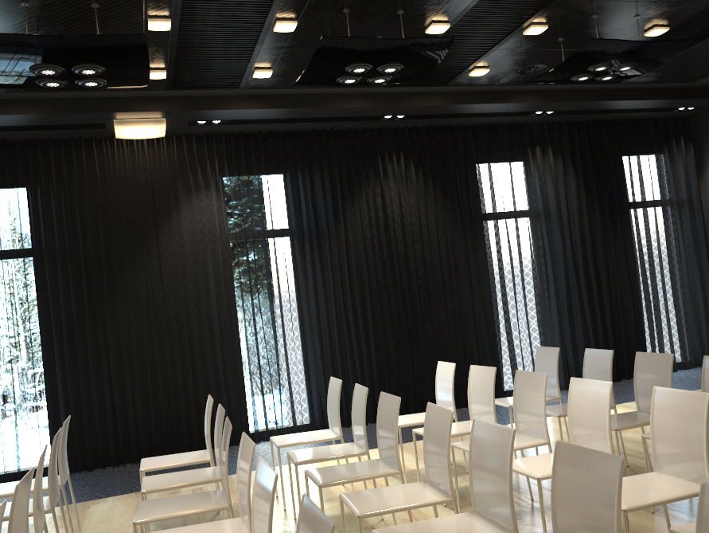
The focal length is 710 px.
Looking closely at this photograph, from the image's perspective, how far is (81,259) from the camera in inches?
290

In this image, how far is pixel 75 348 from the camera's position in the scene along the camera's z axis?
24.3ft

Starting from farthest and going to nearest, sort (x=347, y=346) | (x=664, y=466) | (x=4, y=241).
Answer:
1. (x=347, y=346)
2. (x=4, y=241)
3. (x=664, y=466)

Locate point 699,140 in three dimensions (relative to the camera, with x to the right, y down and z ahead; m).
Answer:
(4.90, -1.78, 9.92)

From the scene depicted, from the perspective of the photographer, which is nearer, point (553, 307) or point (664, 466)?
point (664, 466)

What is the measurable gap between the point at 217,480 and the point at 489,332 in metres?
5.08

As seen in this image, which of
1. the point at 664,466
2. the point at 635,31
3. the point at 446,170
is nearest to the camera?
the point at 664,466

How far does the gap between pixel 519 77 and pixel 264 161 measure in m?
2.96

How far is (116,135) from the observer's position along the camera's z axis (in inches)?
292

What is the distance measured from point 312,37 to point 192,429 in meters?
4.22

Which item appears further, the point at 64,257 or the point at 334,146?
the point at 334,146

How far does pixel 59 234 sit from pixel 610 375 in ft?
18.0

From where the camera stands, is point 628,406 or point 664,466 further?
point 628,406

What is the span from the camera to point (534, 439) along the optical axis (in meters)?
4.40

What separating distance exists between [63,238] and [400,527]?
18.6ft

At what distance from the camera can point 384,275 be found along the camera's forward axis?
27.1ft

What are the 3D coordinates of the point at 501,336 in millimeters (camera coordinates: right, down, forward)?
(1841, 875, 8774)

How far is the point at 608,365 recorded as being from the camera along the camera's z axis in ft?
17.3

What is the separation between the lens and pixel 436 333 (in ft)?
27.9

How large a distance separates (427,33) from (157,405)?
15.3 ft

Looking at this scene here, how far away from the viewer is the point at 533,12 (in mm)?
5932

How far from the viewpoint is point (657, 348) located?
9369 mm

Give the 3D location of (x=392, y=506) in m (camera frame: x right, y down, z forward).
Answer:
(0.18, 1.14, 3.33)
